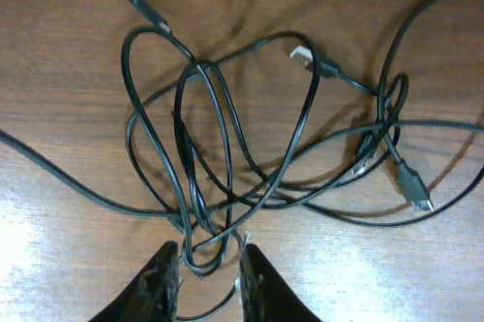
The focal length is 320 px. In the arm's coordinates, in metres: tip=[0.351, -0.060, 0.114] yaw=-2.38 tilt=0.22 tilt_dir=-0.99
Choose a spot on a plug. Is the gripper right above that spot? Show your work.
Plug: pixel (412, 185)
Going straight down, the gripper lands at: (208, 153)
Offset right in the picture ≈ 0.148 m
Offset up in the picture ≈ -0.023 m
Picture right, in the arm's axes = (cos(yaw), sin(yaw)) = (cos(-2.38), sin(-2.38)) = (-0.724, -0.690)
Picture up, in the arm's axes = (-sin(yaw), cos(yaw)) = (0.690, -0.724)
Move = offset right × picture right + offset up × picture up = 0.148 × (-0.724, -0.690) + (-0.023) × (0.690, -0.724) = (-0.123, -0.085) m
New position = tip + move = (0.351, -0.060) + (-0.123, -0.085) = (0.228, -0.145) m
Distance to move = √((-0.123)² + (-0.085)²) = 0.150 m
Lined up (within 0.02 m)? 0.150 ≥ 0.02, so no
